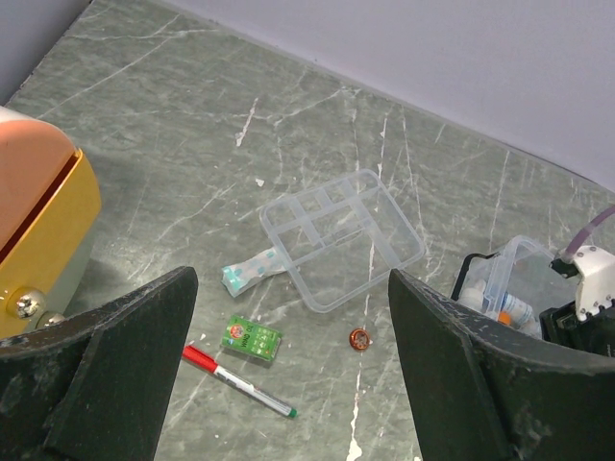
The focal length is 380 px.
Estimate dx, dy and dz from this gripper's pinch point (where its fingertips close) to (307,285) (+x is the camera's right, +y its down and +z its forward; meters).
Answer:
(0.001, 0.049, 0.333)

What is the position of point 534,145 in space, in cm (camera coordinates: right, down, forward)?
(46.3, -17.7, 75.5)

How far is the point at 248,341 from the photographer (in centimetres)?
40.9

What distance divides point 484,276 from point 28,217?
0.540 metres

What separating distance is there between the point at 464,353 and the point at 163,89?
0.571m

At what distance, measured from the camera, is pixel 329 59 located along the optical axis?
674mm

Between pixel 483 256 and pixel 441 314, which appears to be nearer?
pixel 441 314

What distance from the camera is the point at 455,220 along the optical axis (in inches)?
24.24

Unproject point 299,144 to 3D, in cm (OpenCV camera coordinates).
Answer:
(-1.1, -13.6, 57.8)

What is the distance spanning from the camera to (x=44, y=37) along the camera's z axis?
0.525m

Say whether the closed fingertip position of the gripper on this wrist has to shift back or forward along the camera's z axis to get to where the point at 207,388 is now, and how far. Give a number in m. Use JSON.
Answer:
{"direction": "forward", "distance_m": 0.247}

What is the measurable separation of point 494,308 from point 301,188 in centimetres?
31.9

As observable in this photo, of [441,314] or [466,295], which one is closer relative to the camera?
[441,314]

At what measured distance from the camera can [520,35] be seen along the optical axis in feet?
1.904

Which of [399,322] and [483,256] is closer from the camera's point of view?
[399,322]

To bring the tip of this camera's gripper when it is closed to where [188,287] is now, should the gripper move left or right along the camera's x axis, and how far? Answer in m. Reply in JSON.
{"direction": "left", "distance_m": 0.046}

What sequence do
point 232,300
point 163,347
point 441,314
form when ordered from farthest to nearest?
1. point 232,300
2. point 163,347
3. point 441,314

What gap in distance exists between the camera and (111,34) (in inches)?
21.88

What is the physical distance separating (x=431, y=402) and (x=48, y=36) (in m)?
0.671

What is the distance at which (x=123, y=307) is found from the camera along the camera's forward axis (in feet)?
0.326

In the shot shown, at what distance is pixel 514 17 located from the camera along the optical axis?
0.560 m

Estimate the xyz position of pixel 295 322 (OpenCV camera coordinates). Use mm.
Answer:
(-13, 109, 457)

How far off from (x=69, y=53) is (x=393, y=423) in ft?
2.126

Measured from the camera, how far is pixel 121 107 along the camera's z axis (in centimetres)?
50.8

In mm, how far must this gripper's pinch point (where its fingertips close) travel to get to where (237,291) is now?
302

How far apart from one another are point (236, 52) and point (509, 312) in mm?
586

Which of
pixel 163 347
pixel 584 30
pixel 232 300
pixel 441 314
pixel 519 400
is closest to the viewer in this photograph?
pixel 519 400
